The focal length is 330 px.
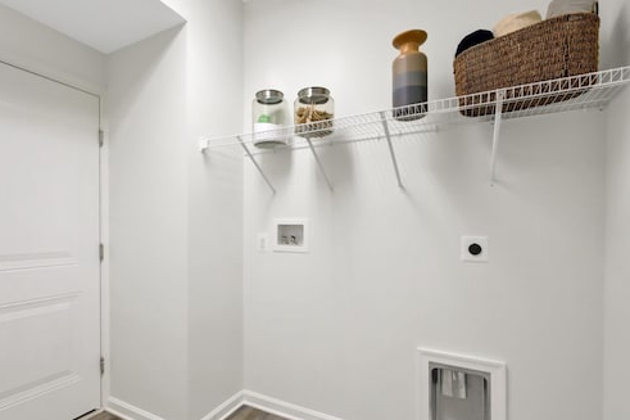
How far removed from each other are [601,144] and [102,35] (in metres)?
2.46

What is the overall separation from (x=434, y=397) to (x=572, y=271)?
83 cm

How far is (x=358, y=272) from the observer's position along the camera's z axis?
1.77 metres

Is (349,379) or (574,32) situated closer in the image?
(574,32)

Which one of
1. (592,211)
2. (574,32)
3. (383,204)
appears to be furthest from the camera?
(383,204)

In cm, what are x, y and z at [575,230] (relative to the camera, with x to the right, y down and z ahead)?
(102, 9, 142)

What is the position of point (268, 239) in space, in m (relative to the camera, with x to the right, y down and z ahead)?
(-0.30, 0.19, 2.02)

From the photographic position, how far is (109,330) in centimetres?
193

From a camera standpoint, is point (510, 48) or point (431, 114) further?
point (431, 114)

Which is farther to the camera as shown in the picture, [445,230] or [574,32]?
[445,230]

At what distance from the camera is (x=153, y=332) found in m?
1.76

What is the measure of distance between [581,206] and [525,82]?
561 millimetres

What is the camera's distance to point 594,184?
1407mm

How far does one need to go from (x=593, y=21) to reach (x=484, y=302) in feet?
3.52

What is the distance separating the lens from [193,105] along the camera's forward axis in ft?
5.83

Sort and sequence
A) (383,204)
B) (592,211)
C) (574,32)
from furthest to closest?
(383,204) → (592,211) → (574,32)

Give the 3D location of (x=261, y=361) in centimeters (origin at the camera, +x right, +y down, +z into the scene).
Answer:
(-35, 96, 201)

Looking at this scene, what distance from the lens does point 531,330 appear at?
146 cm

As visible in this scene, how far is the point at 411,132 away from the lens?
5.47 ft

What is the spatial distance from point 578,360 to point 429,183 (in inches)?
36.4

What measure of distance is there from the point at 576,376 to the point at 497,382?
28 cm

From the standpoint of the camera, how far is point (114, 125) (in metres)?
1.98

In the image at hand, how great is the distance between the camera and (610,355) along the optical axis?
4.31 ft
